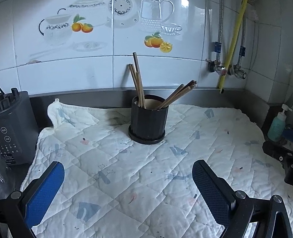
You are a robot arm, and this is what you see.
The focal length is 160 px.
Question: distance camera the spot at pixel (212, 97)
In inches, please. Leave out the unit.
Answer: 24.1

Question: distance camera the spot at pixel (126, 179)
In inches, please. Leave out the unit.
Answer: 13.0

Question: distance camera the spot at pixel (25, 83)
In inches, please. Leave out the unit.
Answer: 15.3

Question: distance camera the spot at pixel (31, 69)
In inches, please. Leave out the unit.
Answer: 14.8

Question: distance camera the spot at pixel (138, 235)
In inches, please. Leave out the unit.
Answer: 8.6

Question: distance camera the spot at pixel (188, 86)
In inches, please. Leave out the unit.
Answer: 13.3

